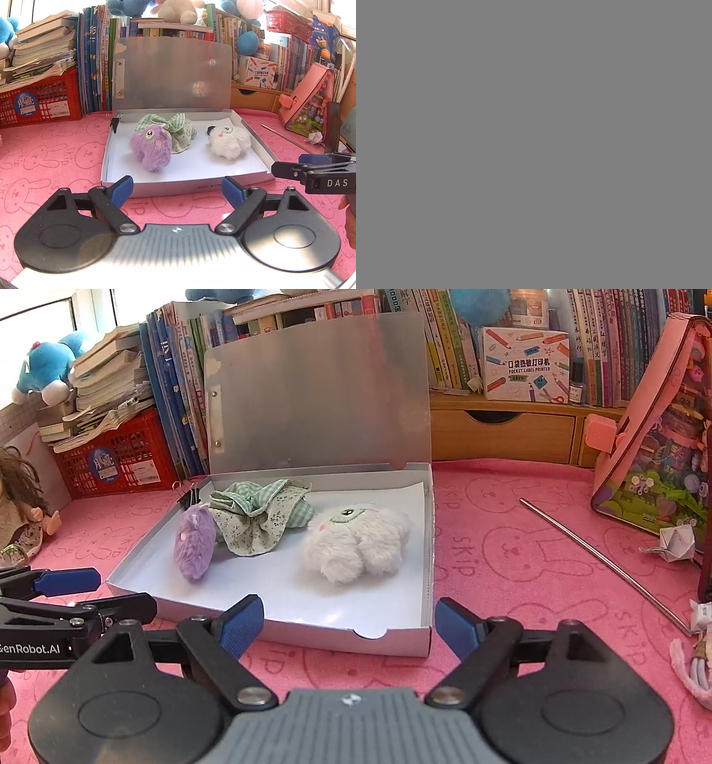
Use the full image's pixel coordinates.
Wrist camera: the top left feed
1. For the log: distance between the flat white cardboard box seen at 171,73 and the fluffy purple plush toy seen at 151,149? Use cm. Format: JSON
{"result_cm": 24.3}
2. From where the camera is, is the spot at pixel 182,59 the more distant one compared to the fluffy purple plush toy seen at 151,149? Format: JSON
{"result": true}
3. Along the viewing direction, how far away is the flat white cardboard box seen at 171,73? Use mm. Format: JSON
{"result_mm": 403}
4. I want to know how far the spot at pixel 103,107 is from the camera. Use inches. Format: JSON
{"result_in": 16.6}
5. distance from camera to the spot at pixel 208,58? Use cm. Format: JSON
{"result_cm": 40.3}
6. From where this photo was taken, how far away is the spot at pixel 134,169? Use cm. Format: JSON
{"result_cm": 26.5}
